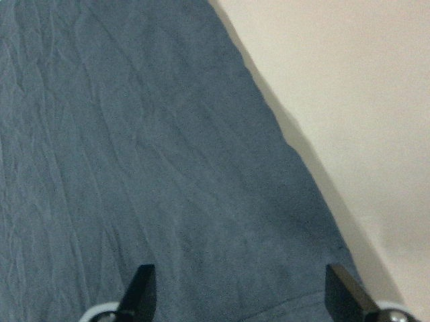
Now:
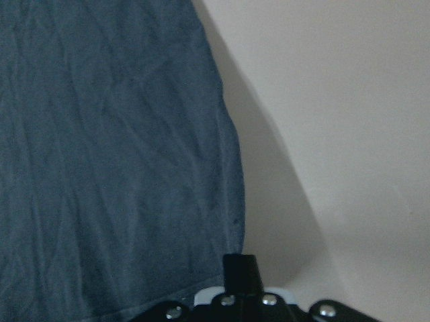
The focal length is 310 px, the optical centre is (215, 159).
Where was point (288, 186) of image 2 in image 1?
[342, 215]
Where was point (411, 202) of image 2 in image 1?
out of view
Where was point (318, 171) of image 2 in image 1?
[373, 198]
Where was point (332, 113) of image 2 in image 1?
[383, 135]
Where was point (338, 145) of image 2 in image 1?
[394, 170]
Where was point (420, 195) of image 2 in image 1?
out of view
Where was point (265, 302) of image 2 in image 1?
on the gripper
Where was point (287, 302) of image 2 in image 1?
on the gripper
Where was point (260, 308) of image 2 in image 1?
on the gripper
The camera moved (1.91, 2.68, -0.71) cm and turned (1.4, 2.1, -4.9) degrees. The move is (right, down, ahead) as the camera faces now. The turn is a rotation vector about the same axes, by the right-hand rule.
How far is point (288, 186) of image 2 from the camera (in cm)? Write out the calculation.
In image 1: (342, 215)
Lens distortion: small
Without the rotation = (342, 215) rotated by (-1.4, -2.1, 4.9) degrees = (324, 232)
Shift in y = 232 - 186 = 46 px
Pixels from centre = 232 - 159 = 73 px
Depth = (focal length × move down - pixels from centre × move ahead) / shift = (310 × 2.68 - 73 × (-0.71)) / 46 = (830.8 - (-51.83)) / 46 = 882.63 / 46 = 19.2 cm
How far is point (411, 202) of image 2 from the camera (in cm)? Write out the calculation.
In image 1: out of view, so can't triangulate
Depth by eye ≈ 16.3 cm
